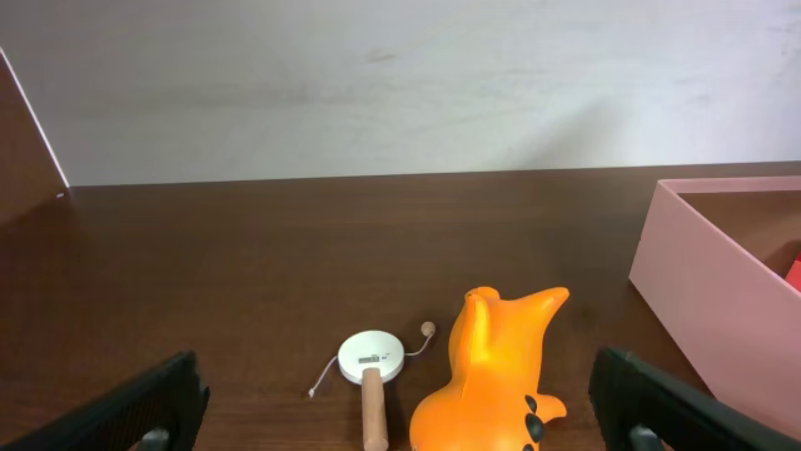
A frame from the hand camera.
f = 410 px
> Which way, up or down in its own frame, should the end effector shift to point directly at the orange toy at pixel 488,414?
down
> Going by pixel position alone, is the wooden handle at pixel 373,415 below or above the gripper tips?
Below.
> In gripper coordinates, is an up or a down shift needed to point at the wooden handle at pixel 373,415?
down
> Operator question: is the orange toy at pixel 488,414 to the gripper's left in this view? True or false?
False.
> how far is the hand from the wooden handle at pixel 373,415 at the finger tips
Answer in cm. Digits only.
18.3
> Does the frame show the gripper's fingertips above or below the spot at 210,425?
Above.
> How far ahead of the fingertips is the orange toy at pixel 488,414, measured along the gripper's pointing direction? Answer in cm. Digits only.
7.2
